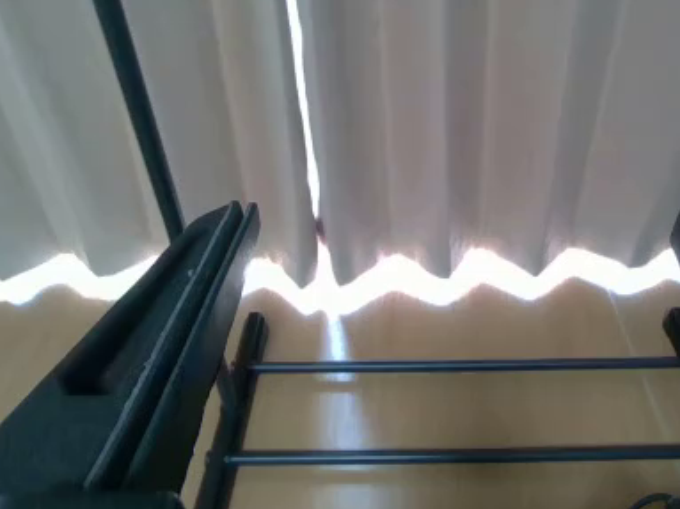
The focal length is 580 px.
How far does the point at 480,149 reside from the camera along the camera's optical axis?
35.80 inches

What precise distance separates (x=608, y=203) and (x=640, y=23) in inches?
12.27

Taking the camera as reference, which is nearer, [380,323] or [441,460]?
[441,460]

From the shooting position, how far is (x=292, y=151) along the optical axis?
925 mm

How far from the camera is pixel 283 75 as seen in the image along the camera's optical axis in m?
0.843

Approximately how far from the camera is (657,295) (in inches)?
39.57

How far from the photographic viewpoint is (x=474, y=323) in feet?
3.322

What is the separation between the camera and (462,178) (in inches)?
36.81

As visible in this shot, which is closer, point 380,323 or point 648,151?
point 648,151

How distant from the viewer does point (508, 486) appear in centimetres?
78.3

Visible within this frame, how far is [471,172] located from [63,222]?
74.1cm

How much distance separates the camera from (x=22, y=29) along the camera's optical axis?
2.807 feet

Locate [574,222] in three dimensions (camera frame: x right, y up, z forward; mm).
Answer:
(422, 59, 995)

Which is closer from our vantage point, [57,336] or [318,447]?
[318,447]

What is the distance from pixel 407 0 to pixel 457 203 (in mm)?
342

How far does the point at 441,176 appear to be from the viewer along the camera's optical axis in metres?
0.923

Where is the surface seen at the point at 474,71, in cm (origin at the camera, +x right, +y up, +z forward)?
(19.7, 26.8, 81.8)

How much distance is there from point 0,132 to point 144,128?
0.559 m

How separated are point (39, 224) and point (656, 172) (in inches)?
43.41

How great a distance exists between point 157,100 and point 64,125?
0.170m

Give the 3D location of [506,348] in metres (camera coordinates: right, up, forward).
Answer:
(0.286, -0.160, 0.963)
